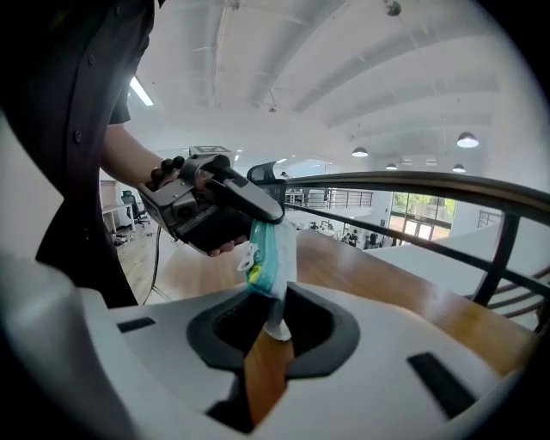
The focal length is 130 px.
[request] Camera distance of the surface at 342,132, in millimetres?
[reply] 4502 mm
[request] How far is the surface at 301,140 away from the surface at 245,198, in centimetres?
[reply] 518.6 cm
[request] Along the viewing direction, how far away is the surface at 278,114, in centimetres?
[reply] 368.9 cm
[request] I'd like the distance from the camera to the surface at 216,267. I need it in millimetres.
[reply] 315 mm
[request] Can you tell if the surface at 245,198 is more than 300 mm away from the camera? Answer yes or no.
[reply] no
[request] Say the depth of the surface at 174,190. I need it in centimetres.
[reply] 12.8 cm
